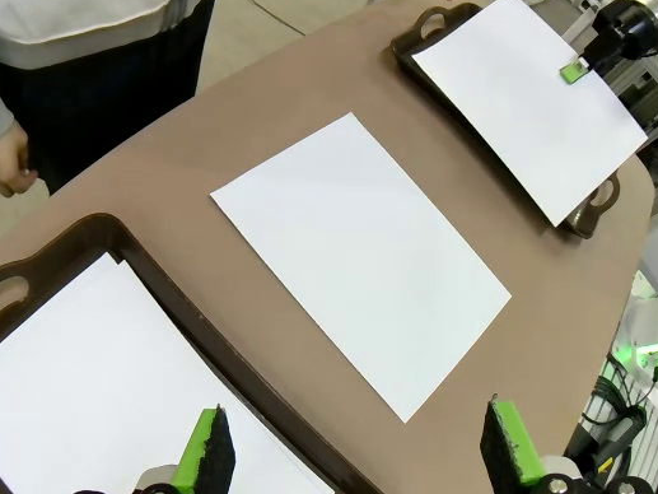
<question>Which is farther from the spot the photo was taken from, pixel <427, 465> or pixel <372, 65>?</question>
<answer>pixel <372, 65></answer>
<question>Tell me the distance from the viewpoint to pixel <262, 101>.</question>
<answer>51.4 centimetres</answer>
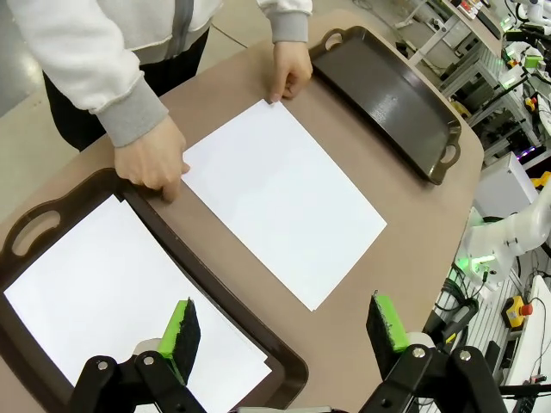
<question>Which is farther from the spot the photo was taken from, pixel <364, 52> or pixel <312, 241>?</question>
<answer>pixel <364, 52></answer>
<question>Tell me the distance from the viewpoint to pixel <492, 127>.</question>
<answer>196.1 centimetres</answer>
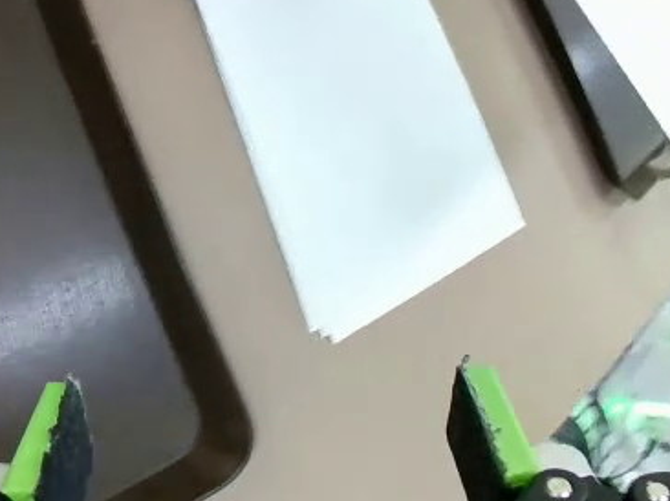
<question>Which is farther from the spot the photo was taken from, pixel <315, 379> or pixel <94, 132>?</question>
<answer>pixel <315, 379></answer>
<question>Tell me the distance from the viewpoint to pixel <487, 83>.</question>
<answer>54.9 centimetres</answer>
